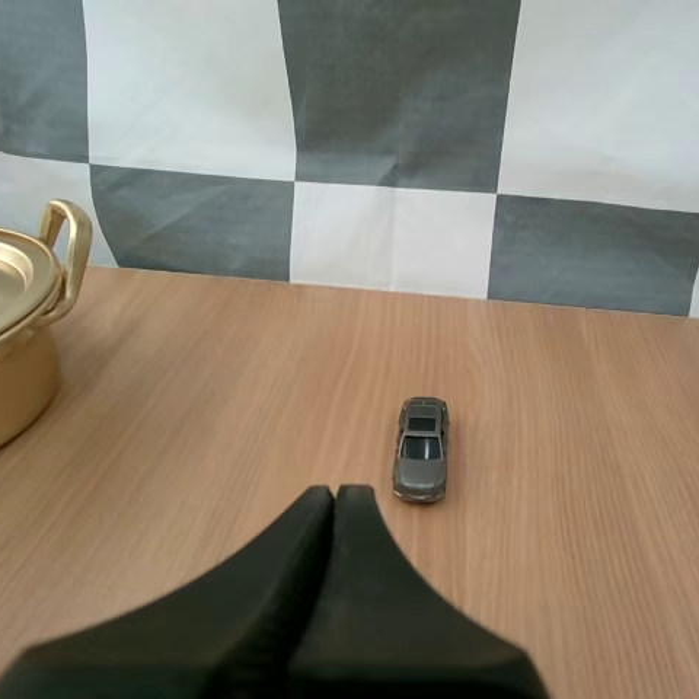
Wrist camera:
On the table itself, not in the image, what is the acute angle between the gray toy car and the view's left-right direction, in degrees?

80

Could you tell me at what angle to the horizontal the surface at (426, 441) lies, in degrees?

18

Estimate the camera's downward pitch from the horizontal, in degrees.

35

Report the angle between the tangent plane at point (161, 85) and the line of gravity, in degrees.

7

